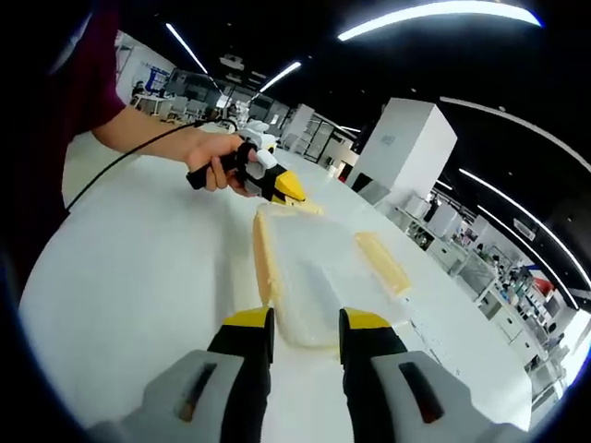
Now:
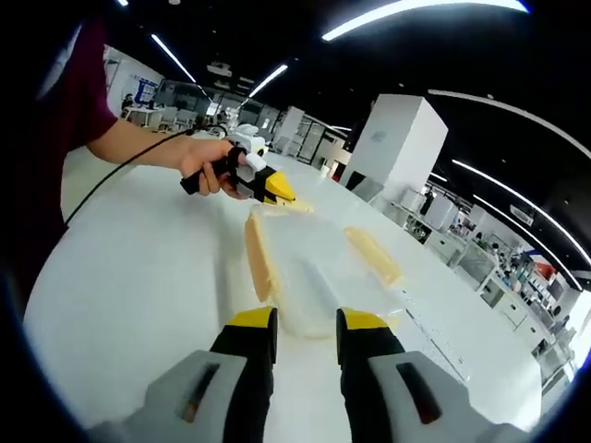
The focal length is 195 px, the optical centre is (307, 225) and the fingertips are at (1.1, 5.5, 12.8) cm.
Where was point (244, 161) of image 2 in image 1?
[254, 158]
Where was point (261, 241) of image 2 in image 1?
[266, 241]
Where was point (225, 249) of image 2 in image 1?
[230, 247]
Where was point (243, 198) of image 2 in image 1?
[250, 196]
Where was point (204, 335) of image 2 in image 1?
[202, 335]
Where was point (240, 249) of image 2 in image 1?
[246, 248]
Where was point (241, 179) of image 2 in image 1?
[250, 176]
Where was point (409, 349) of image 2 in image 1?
[412, 349]
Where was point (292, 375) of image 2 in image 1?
[289, 381]
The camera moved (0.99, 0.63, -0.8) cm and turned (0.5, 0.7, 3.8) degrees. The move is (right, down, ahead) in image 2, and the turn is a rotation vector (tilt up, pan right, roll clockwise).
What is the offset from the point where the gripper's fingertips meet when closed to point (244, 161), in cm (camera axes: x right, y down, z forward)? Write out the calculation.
Match in image 1: (254, 158)
Lens distortion: small
With the camera's turn undone = (254, 158) rotated by (-0.5, -0.7, -3.8) degrees = (247, 163)
Shift in x = 247 - 244 = 3 px, too small to triangulate
Estimated depth ≈ 28.2 cm
Right of the camera ≈ -9.9 cm
Down from the camera ≈ -10.0 cm
Offset = (right, down, depth) - fingertips = (-9.9, -10.0, 28.2) - (1.1, 5.5, 12.8) = (-11.0, -15.5, 15.4) cm
Would closing now pinch that exact spot? no
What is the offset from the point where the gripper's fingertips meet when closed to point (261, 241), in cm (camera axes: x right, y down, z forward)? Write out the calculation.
Match in image 1: (266, 241)
Lens distortion: small
With the camera's turn undone = (266, 241) rotated by (-0.5, -0.7, -3.8) degrees = (265, 246)
Shift in y = 246 - 241 = 5 px, too small to triangulate
Estimated depth ≈ 18.4 cm
Right of the camera = (x - centre x) × depth / focal length = (261 - 307) × 18.4 / 195 = -4.3 cm
Down from the camera = (y - centre y) × depth / focal length = (241 - 225) × 18.4 / 195 = 1.5 cm
Offset = (right, down, depth) - fingertips = (-4.3, 1.5, 18.4) - (1.1, 5.5, 12.8) = (-5.4, -4.0, 5.6) cm
Would closing now pinch that exact spot? no
